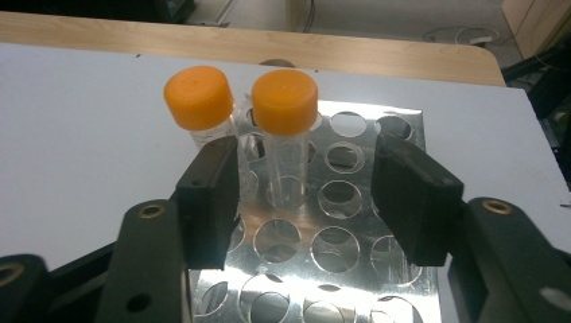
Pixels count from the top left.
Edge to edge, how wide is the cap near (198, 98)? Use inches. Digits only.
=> 0.8
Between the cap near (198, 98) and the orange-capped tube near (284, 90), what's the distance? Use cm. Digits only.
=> 2.7
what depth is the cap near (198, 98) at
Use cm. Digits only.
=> 9.0
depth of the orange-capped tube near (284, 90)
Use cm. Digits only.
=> 9.1
